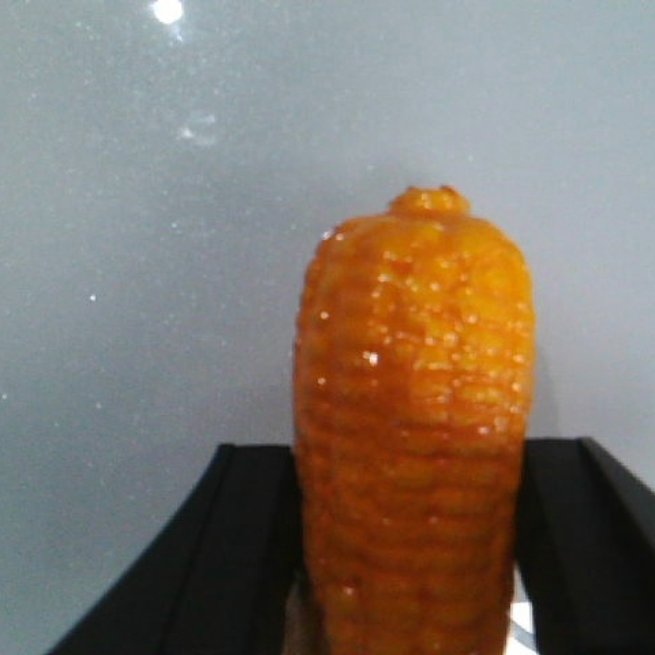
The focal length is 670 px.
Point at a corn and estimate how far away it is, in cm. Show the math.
Pixel: (414, 435)
Edges: (295, 420), (527, 420)
Span in pixels = 527 - 295 = 232 px
True span ≈ 3.6 cm
Depth = focal length · true span / span in pixels = 670 · 3.6 / 232 = 10.4 cm
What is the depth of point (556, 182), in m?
0.151
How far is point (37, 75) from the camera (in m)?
0.148
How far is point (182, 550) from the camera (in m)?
0.085
